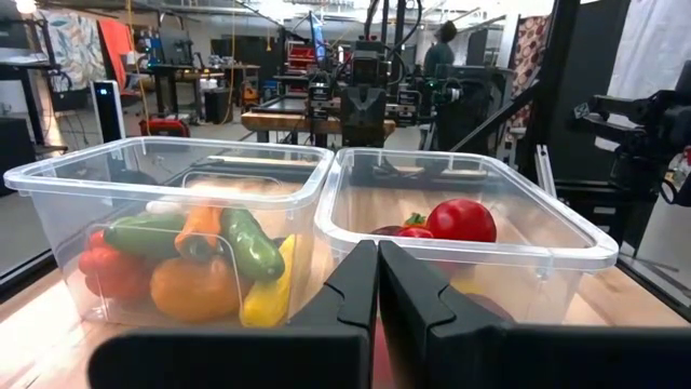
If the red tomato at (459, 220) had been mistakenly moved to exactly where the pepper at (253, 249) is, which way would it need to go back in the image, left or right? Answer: right
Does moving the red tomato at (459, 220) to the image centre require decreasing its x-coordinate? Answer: yes
